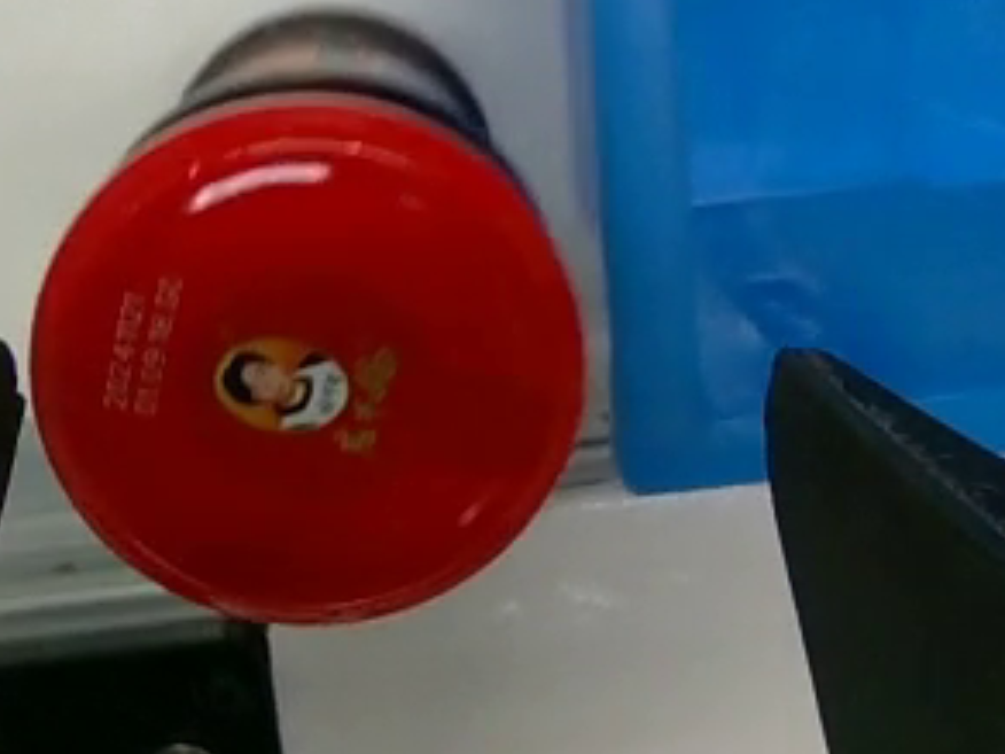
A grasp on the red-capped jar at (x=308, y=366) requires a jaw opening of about 2.5 in.
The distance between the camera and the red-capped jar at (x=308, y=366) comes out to 6.2 in.
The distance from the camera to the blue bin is 11.4 in.
